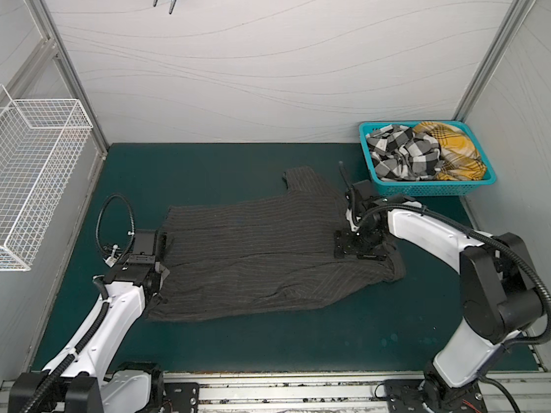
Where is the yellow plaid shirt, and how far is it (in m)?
(460, 159), 1.053 m
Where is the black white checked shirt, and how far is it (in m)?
(399, 152), 1.118 m
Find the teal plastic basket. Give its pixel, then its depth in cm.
(439, 158), 105.4 cm
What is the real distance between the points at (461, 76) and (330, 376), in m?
0.908
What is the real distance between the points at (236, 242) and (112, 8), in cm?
68.7
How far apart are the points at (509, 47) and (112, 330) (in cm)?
114.7
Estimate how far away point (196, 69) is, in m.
1.049
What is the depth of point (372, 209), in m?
0.700
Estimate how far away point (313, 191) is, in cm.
108.7
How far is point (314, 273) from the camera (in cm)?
92.6
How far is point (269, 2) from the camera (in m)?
0.901
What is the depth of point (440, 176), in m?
1.080
